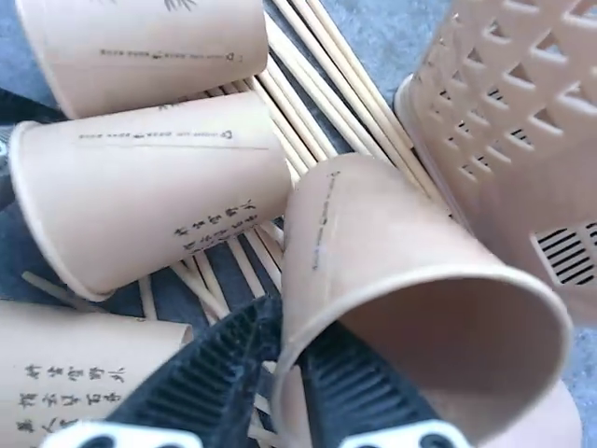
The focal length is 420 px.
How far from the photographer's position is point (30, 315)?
159 millimetres

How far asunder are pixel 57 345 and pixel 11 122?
10.3cm

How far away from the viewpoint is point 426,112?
191 mm

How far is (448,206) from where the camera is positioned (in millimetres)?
214

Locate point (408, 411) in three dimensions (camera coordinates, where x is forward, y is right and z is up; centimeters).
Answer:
(8.3, 1.9, -3.7)

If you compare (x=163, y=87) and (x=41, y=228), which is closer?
(x=41, y=228)

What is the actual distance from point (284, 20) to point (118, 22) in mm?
100

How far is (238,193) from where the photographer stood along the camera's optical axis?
156 millimetres

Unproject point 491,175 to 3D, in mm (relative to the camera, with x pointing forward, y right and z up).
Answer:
(167, 72, 20)

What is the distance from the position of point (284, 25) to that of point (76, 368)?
0.617 feet

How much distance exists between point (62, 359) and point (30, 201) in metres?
0.058

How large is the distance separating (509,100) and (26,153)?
0.506ft

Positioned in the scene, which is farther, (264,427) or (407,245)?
(264,427)

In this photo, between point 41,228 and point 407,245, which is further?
point 41,228

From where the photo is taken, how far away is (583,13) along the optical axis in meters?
0.098

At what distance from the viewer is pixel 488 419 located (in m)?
0.125

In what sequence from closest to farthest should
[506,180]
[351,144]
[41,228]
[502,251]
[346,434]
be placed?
[346,434] < [41,228] < [506,180] < [502,251] < [351,144]

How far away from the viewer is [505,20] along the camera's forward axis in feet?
0.394

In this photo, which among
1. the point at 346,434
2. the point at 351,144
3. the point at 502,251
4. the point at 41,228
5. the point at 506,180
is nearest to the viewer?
the point at 346,434

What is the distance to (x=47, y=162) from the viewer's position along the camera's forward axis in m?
0.133

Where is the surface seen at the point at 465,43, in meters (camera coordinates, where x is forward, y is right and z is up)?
(0.142, 0.052, 0.061)

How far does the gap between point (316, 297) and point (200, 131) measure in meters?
0.083

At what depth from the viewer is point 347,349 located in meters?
0.100
